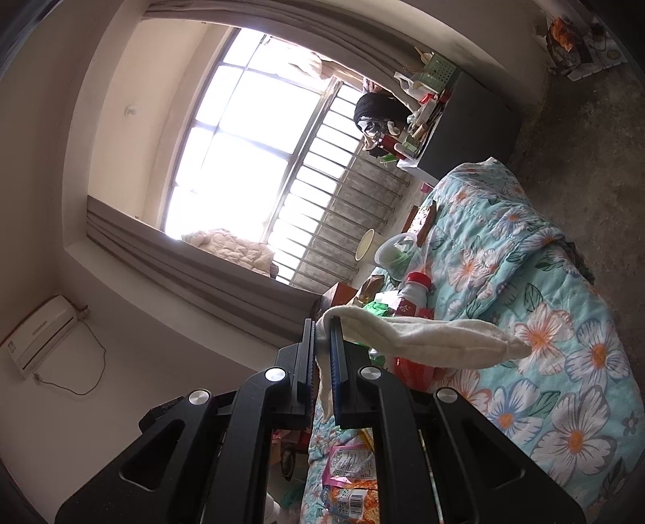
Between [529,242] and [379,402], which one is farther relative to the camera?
[529,242]

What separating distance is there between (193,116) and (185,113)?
113 mm

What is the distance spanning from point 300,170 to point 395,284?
2105mm

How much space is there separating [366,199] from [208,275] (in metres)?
1.63

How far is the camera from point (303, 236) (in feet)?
8.51

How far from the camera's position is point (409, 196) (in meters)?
2.08

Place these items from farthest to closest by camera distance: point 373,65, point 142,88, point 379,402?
point 142,88
point 373,65
point 379,402

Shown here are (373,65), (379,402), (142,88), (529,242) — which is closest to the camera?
(379,402)

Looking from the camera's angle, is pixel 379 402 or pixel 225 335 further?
pixel 225 335

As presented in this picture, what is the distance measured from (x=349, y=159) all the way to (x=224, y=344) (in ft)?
6.33

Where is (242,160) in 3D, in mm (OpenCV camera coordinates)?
(-827, -1133, 2411)

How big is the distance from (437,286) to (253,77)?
2.80 meters

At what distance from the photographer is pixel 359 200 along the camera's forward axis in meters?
2.39

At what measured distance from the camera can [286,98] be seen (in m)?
2.12

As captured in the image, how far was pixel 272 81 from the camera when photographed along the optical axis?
204.0 centimetres

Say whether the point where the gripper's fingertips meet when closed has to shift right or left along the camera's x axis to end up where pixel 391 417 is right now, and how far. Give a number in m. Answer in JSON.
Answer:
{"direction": "right", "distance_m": 0.020}

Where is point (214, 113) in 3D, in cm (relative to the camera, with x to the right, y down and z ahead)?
(-117.7, -171.3, 221.2)

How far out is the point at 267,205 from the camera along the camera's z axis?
2570mm

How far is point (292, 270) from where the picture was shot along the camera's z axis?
9.119 ft

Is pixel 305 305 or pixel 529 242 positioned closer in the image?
pixel 529 242

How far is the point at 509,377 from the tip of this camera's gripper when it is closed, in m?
0.19

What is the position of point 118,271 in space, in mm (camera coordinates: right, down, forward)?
(-1524, 45, 1424)

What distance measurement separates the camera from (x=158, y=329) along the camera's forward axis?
1.34m

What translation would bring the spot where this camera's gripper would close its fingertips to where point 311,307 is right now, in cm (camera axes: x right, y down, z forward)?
(-6.0, 25.4, 159.7)

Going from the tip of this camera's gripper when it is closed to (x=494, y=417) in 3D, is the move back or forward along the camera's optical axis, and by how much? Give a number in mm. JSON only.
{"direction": "forward", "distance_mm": 21}

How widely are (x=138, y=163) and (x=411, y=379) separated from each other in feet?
10.47

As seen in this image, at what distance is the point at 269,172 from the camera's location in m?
2.44
